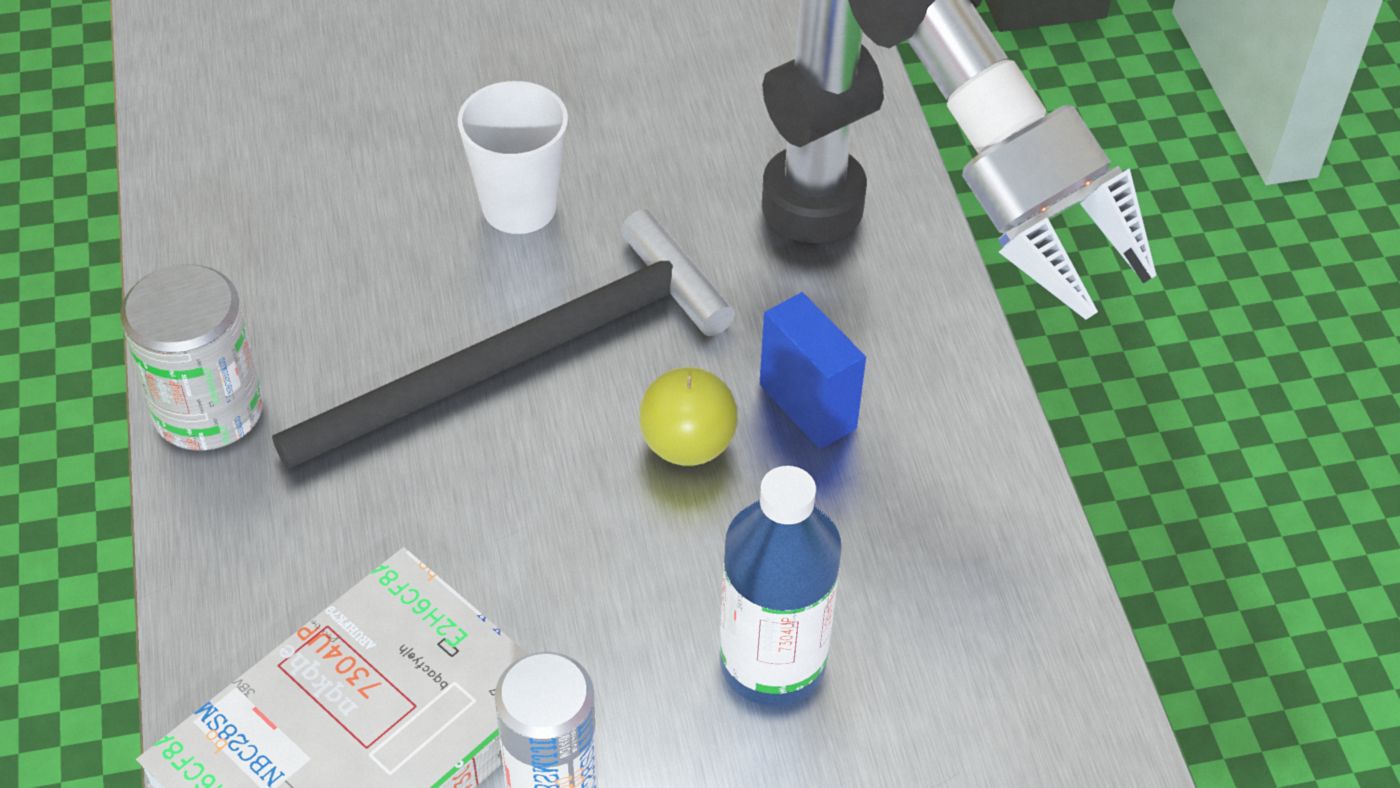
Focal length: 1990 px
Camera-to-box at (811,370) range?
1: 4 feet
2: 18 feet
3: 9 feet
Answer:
1
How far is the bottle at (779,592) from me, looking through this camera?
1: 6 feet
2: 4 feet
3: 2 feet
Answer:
2
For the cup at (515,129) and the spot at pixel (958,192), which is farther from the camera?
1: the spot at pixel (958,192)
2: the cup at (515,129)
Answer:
1
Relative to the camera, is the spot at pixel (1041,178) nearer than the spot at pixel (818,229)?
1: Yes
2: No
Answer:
1
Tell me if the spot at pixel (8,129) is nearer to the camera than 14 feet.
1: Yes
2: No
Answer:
1
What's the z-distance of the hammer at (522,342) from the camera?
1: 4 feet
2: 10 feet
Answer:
1
